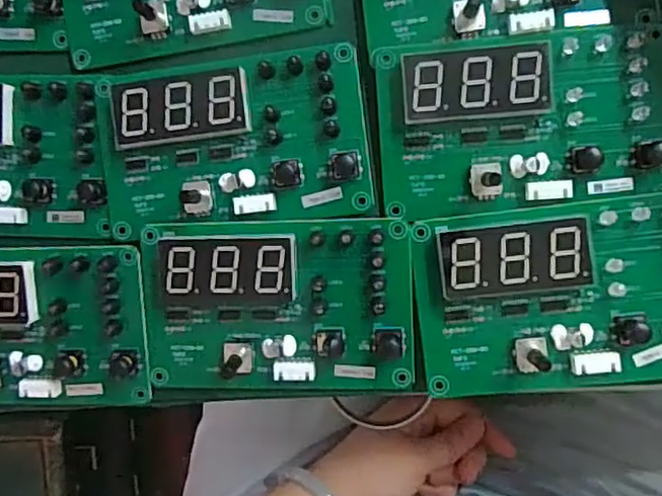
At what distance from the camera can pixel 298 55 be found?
273mm

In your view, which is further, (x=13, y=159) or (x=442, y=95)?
(x=13, y=159)

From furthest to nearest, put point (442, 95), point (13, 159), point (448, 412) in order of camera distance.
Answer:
point (448, 412) > point (13, 159) > point (442, 95)

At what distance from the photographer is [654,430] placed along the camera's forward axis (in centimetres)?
43.2

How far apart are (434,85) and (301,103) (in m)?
0.06

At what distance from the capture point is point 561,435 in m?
0.46

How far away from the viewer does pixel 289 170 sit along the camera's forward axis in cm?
27.0

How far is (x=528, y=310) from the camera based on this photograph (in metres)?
0.27

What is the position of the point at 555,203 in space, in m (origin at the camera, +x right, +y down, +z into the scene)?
(0.094, -0.019, 0.265)

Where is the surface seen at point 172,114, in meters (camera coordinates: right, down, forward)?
(-0.070, -0.059, 0.272)

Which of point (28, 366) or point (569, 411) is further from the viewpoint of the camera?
point (569, 411)

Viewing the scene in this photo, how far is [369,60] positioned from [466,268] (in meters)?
0.10

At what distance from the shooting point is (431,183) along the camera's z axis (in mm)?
273

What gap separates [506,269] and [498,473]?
0.28 m

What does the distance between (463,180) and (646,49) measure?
0.09 meters

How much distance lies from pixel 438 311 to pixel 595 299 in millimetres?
65

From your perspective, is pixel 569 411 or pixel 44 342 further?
pixel 569 411

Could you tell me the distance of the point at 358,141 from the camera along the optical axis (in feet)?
0.90

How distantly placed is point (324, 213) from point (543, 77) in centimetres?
10.8

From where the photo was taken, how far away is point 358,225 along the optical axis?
0.27 m

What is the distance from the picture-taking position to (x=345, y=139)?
275 millimetres

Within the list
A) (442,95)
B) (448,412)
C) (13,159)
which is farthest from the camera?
(448,412)

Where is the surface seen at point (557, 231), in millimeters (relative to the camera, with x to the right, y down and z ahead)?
(92, -7, 259)
